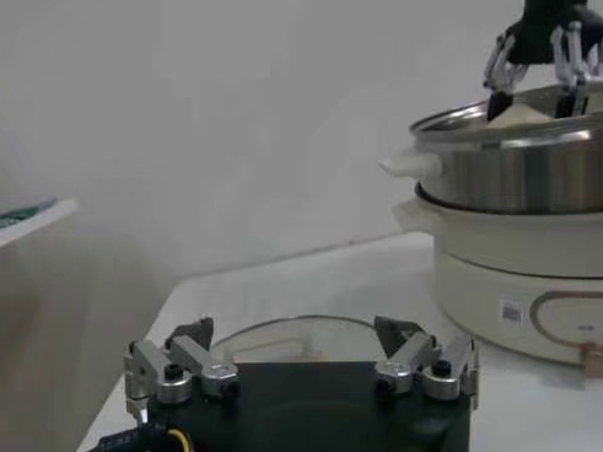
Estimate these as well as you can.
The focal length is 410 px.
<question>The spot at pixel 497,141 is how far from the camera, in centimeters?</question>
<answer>approximately 33.4cm</answer>
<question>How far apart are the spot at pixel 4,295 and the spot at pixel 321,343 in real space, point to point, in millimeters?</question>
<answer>approximately 717mm</answer>
